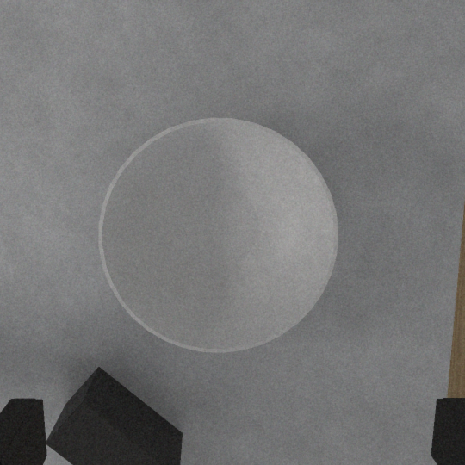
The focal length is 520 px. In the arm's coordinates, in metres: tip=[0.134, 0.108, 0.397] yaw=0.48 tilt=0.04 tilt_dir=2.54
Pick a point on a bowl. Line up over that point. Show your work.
Bowl: at (218, 235)
Where the gripper would land: (215, 222)
Gap right in the image ≈ 0.002 m
Gap up in the image ≈ -0.011 m
Image right, in the arm's axes = (cos(yaw), sin(yaw)) = (cos(0.48), sin(0.48)) = (0.887, 0.462)
Image up, in the arm's axes = (-sin(yaw), cos(yaw)) = (-0.462, 0.887)
Move = gap right * image right + gap up * image up = 0.002 * (0.887, 0.462) + (-0.011) * (-0.462, 0.887) = (0.007, -0.009) m
Goal = tip + move = (0.134, 0.108) + (0.007, -0.009) = (0.141, 0.099) m
Length of the move = sqrt(0.007^2 + (-0.009)^2) = 0.011 m
Already lined up (within 0.02 m)? 0.011 < 0.02, so yes
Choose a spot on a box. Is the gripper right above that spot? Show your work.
Box: at (113, 428)
Where the gripper would land: (215, 222)
Gap right in the image ≈ -0.084 m
Gap up in the image ≈ -0.156 m
Image right, in the arm's axes = (cos(yaw), sin(yaw)) = (cos(0.48), sin(0.48)) = (0.887, 0.462)
Image up, in the arm's axes = (-sin(yaw), cos(yaw)) = (-0.462, 0.887)
Move = gap right * image right + gap up * image up = -0.084 * (0.887, 0.462) + (-0.156) * (-0.462, 0.887) = (-0.002, -0.177) m
Goal = tip + move = (0.134, 0.108) + (-0.002, -0.177) = (0.132, -0.069) m
Length of the move = sqrt((-0.002)^2 + (-0.177)^2) = 0.177 m
Lined up (within 0.02 m)? 0.177 >= 0.02, so no
